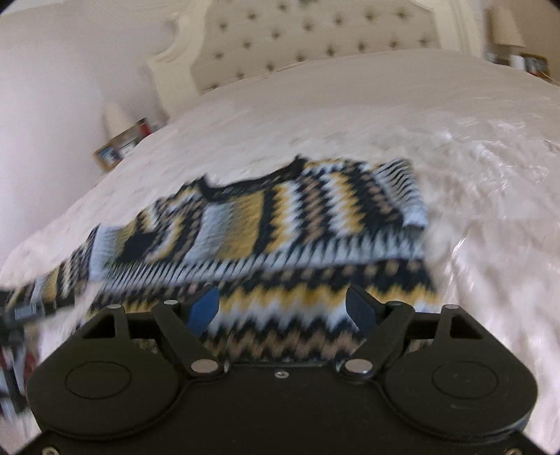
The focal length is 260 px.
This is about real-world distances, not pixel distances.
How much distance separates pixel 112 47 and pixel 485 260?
5.888 ft

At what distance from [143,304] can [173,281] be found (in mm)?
42

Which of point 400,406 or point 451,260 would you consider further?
point 451,260

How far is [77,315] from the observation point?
0.277 meters

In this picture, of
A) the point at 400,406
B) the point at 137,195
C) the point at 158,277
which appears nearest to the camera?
the point at 400,406

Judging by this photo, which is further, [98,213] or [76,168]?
[76,168]

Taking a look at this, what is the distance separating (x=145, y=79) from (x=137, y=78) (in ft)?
0.197

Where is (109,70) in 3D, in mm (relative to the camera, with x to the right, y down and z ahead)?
(-1040, -967, 1046)

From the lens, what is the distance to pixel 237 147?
545mm

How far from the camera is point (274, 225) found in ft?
0.904

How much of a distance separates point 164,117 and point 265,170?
1155mm

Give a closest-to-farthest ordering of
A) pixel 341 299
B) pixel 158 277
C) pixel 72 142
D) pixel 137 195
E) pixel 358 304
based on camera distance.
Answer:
pixel 358 304, pixel 341 299, pixel 158 277, pixel 137 195, pixel 72 142

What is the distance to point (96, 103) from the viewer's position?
112.7 centimetres

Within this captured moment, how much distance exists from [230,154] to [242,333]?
0.427 meters

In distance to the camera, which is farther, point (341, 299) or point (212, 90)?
point (212, 90)

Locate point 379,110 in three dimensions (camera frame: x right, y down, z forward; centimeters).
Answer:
(19.8, -25.8, 47.5)

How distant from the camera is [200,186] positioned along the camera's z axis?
0.403m

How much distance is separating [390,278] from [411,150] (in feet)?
0.762

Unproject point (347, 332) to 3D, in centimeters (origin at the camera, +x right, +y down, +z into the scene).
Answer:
(4.1, 6.4, 15.7)

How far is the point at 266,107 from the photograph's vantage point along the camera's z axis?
2.386ft

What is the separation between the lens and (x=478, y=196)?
218 mm

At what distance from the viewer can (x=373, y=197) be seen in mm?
262

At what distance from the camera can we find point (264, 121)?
637 millimetres
